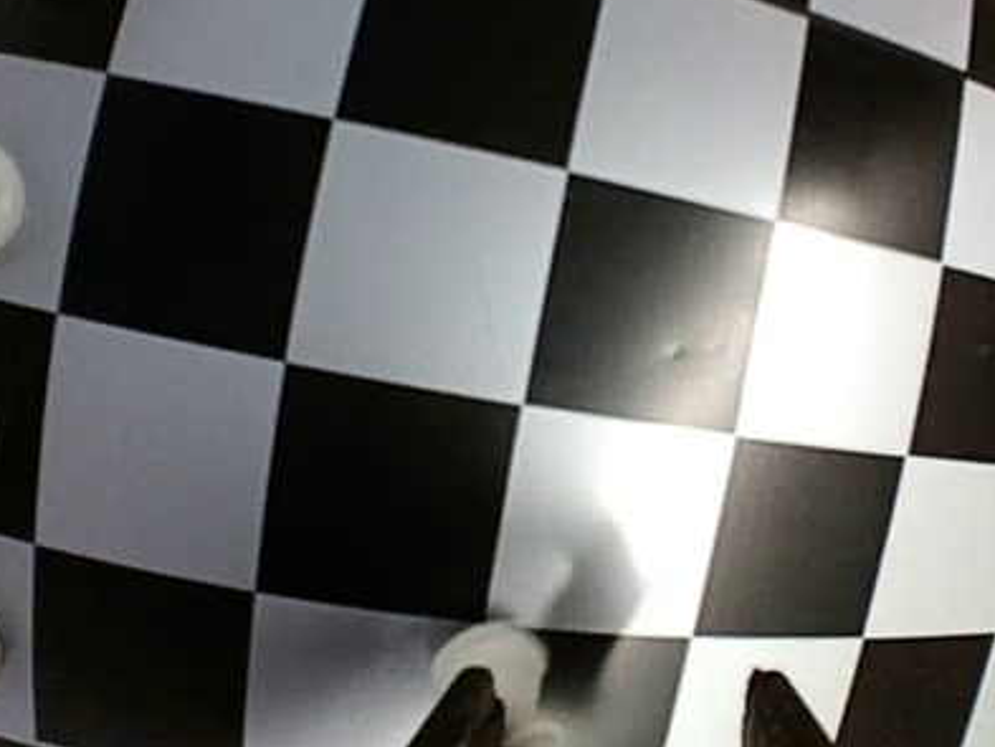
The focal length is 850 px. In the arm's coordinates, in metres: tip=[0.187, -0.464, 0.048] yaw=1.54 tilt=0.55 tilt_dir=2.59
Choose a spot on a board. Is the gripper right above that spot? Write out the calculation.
Board: pixel (606, 140)
Going straight down, the gripper lands at: (581, 644)
Error right in the image ≈ 0.002 m
Error up in the image ≈ 0.071 m
Image right, in the arm's axes = (cos(yaw), sin(yaw)) = (cos(1.54), sin(1.54)) = (0.031, 1.000)
Image up, in the arm's axes = (-sin(yaw), cos(yaw)) = (-1.000, 0.031)
Move = error right × image right + error up × image up = 0.002 × (0.031, 1.000) + 0.071 × (-1.000, 0.031) = (-0.071, 0.004) m
Goal = tip + move = (0.187, -0.464) + (-0.071, 0.004) = (0.116, -0.460) m
Length of the move = √((-0.071)² + 0.004²) = 0.071 m
Lined up (within 0.02 m)? 0.071 ≥ 0.02, so no
